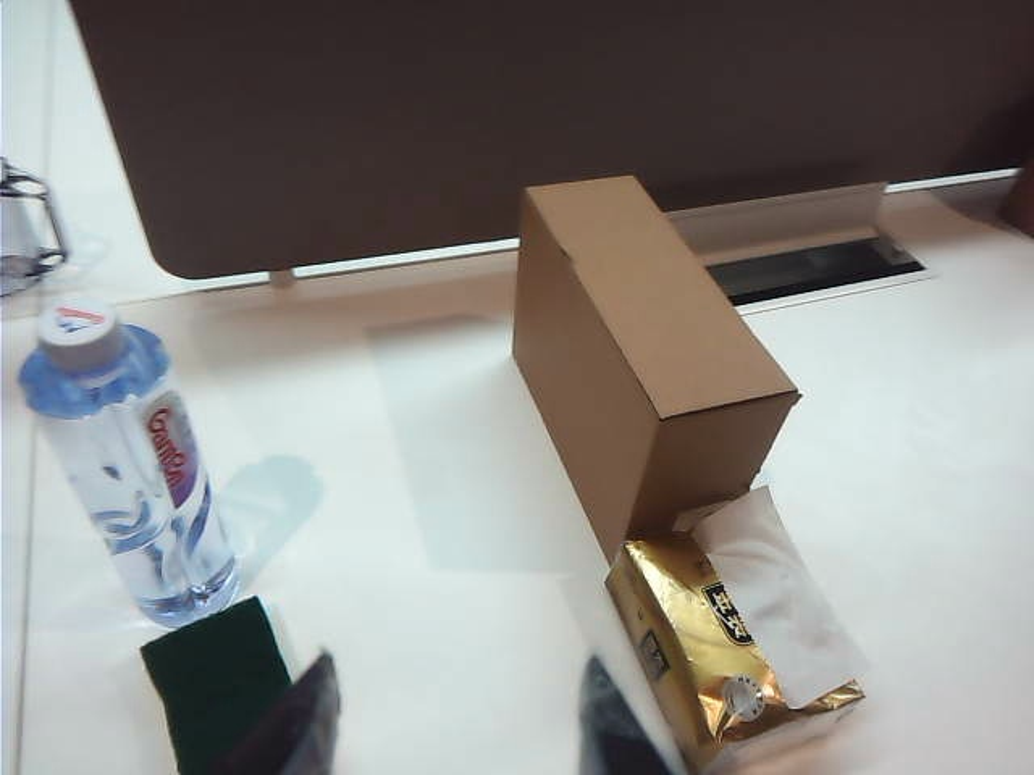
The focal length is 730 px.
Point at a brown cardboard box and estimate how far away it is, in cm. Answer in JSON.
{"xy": [663, 399], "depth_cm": 40.9}
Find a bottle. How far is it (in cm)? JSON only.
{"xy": [99, 386], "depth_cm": 32.3}
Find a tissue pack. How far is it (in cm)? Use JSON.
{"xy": [713, 677], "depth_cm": 42.1}
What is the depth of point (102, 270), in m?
0.690
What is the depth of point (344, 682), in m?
0.455
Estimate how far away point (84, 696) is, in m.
0.433
